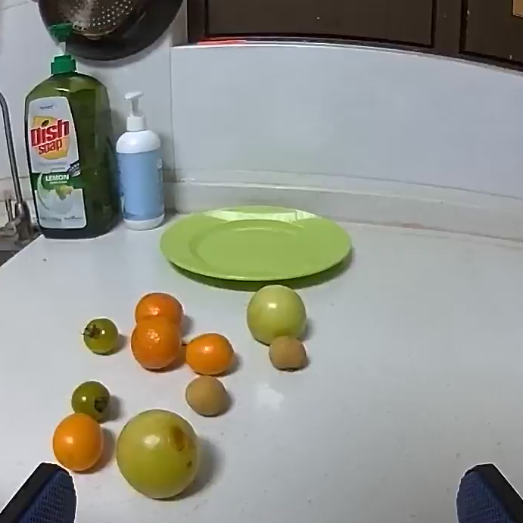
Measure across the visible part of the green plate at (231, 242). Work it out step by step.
Real size ≈ 22.1 cm
Edge pixels: (160, 243), (350, 243)
Apparent size = 350 − 160 = 190 px
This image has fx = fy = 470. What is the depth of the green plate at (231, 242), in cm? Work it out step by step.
Depth = focal length × real size ÷ apparent size = 470 × 22.1 ÷ 190 = 54.7 cm
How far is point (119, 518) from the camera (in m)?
0.24
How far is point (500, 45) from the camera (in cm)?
54.5
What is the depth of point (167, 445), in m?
0.24
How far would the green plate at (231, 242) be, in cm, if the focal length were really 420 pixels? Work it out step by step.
Depth = focal length × real size ÷ apparent size = 420 × 22.1 ÷ 190 = 48.9 cm
